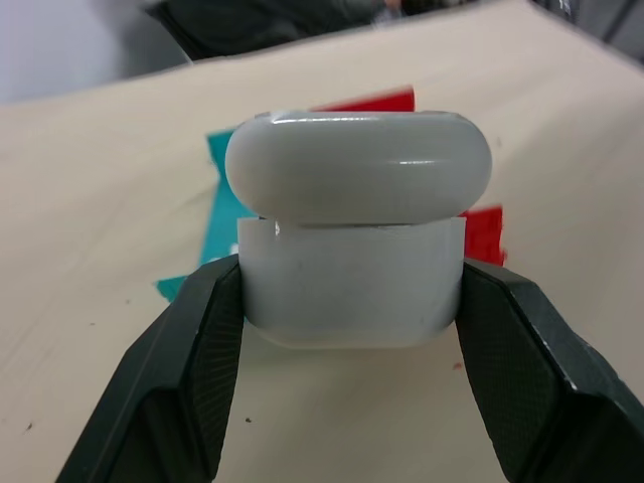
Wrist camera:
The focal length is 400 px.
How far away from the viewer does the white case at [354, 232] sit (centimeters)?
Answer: I'd say 8.1 cm.
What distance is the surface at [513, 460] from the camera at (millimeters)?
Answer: The camera is 68 mm from the surface at [513, 460].
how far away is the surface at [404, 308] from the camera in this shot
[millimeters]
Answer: Its depth is about 83 mm.
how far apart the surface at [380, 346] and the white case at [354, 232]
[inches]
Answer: About 1.0 in apart.
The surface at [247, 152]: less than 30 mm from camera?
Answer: No
